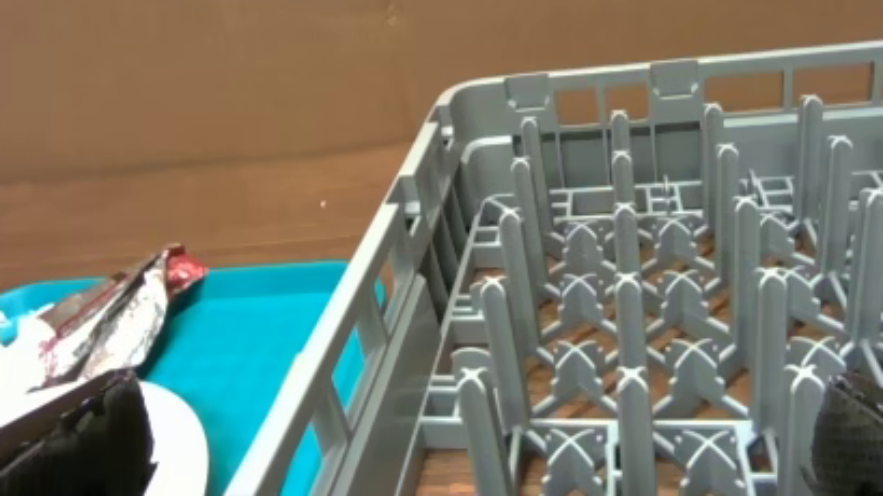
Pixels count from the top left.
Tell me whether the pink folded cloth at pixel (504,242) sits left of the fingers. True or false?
Not in the image
